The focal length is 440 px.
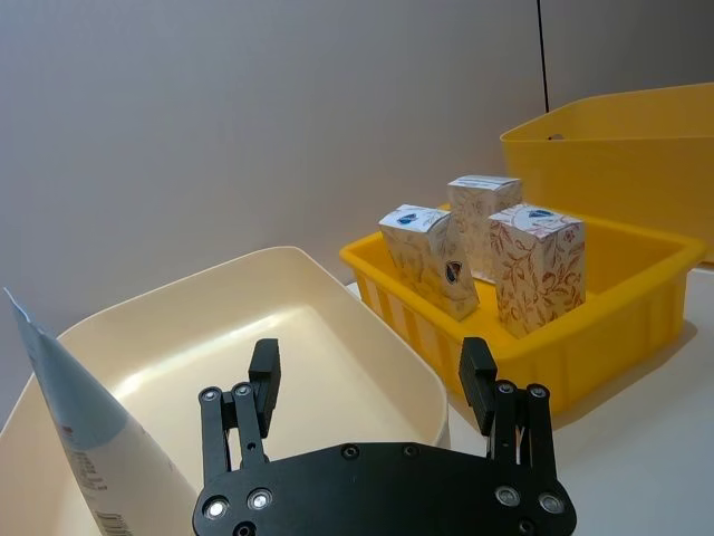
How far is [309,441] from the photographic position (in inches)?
12.38

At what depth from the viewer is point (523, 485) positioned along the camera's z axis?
0.397ft

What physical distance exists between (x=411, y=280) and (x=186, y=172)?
0.241m

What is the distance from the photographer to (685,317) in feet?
1.082

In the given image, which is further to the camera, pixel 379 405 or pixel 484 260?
pixel 484 260

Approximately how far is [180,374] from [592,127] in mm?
587

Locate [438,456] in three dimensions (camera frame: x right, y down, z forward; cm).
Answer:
(2.5, 5.5, 12.9)

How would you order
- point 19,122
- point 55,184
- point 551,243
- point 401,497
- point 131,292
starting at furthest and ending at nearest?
1. point 131,292
2. point 55,184
3. point 19,122
4. point 551,243
5. point 401,497

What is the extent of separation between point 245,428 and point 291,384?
0.776 feet

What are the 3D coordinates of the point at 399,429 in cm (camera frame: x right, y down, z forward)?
(3.0, 10.9, 29.9)

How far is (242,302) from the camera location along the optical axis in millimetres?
475

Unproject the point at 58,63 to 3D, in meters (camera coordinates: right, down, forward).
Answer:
(-0.247, -0.172, 0.361)

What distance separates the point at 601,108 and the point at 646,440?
463mm

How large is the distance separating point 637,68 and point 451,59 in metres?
0.312

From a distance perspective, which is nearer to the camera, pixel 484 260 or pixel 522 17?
pixel 484 260

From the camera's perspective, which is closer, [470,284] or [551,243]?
[551,243]

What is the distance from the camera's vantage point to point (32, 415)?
12.39 inches

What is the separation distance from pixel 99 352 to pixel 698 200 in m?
0.552

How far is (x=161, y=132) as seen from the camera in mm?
407

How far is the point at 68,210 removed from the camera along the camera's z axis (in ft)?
1.305

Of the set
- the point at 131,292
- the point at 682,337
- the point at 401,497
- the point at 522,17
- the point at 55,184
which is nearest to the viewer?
the point at 401,497

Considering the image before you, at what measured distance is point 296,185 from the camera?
473 mm

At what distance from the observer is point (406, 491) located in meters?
0.119
